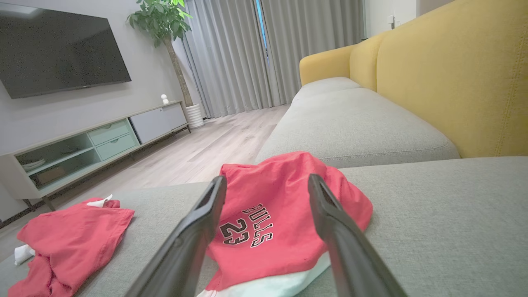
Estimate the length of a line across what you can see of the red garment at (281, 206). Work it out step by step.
Real size ≈ 13.6 cm
Edges: (272, 157), (293, 272)
Size in the image = sqrt((293 - 272)^2 + (272 - 157)^2) = 117 px
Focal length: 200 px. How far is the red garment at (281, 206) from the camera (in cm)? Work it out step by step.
Depth = focal length * real size / size in the image = 200 * 13.6 / 117 = 23.2 cm
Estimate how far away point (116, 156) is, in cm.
198.6
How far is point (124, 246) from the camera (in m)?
0.31
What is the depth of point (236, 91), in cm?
372.5
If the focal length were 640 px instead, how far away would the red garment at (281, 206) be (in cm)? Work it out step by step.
Depth = focal length * real size / size in the image = 640 * 13.6 / 117 = 74.4 cm
